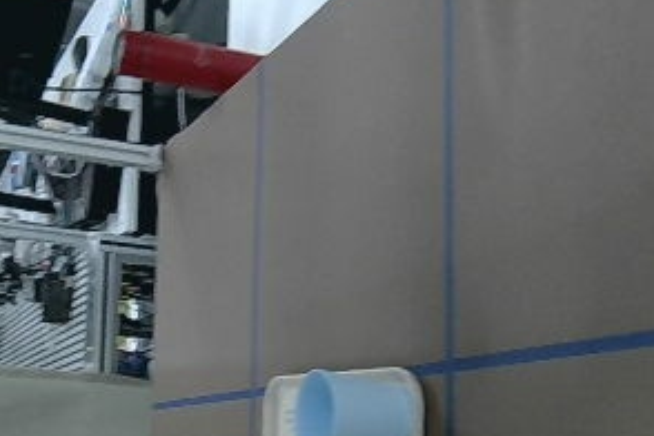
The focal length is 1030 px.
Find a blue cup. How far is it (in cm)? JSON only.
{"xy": [352, 417], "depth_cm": 79.8}
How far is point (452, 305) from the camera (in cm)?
80.7
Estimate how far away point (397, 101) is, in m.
0.918
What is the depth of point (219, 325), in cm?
130.5
